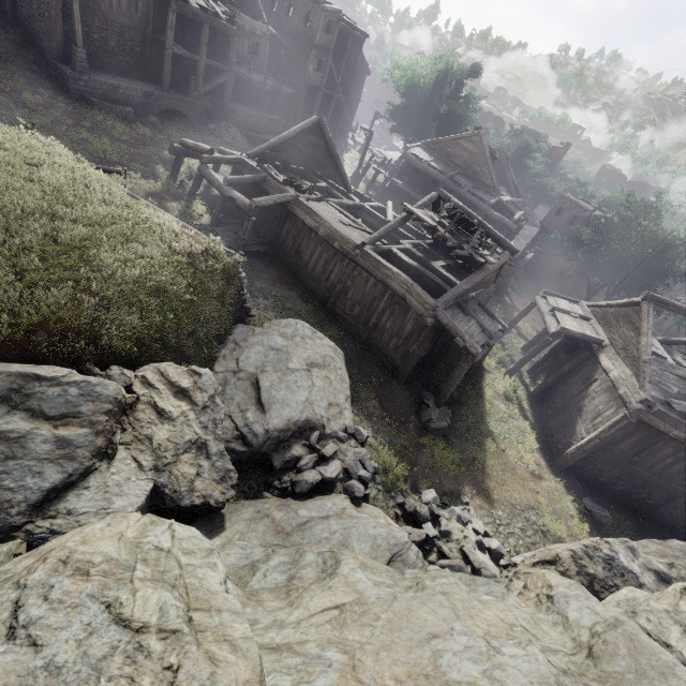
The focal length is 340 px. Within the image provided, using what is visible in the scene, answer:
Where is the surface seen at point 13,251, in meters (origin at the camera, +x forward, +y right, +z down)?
(7.70, -7.40, -2.06)

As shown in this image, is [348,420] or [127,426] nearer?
[127,426]

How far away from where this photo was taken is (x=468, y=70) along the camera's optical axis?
36.6 metres

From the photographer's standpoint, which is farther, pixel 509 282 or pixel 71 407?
pixel 509 282

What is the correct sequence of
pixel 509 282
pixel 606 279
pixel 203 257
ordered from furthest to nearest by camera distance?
pixel 509 282 > pixel 606 279 > pixel 203 257

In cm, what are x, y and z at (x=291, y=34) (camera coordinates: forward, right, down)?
(3117, -472, -2801)

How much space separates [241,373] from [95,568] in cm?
716

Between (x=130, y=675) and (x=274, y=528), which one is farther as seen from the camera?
(x=274, y=528)

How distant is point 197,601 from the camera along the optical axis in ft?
14.5

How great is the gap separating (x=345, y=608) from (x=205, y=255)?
9905 mm

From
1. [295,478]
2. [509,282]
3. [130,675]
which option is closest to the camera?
[130,675]

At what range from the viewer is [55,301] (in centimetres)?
748

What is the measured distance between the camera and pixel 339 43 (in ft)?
114

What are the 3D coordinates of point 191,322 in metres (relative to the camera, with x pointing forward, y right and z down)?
(10.20, -4.51, -0.62)

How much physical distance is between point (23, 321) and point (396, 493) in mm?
10796

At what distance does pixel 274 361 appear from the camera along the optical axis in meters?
11.7

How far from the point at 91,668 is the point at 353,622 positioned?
11.5 ft

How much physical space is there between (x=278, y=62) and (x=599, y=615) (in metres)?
39.8

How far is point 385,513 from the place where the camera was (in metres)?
9.95

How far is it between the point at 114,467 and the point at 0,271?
15.7ft

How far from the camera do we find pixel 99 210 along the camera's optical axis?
9.48 metres

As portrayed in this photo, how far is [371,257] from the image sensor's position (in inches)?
605

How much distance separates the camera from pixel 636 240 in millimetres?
26484
